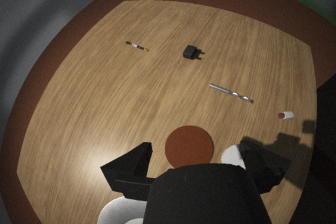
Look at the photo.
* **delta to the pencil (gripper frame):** 16.0 cm to the left / 11.3 cm up / 32.1 cm forward
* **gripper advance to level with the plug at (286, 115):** 13.6 cm
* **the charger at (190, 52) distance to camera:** 33.2 cm
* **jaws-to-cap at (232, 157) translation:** 7.7 cm to the right / 9.4 cm down / 8.7 cm forward
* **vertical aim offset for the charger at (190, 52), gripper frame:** 8.4 cm up
